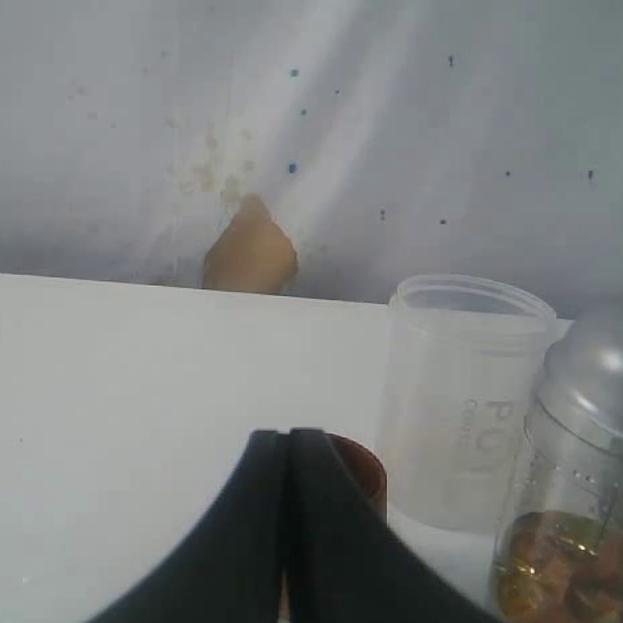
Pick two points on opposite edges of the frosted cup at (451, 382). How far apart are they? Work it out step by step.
True span ≈ 16.9 cm
Edge pixels: (411, 517), (483, 280)
Span in pixels = √((483 − 411)² + (517 − 280)²) = 248 px
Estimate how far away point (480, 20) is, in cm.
68.8
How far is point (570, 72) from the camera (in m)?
0.705
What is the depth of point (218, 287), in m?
0.825
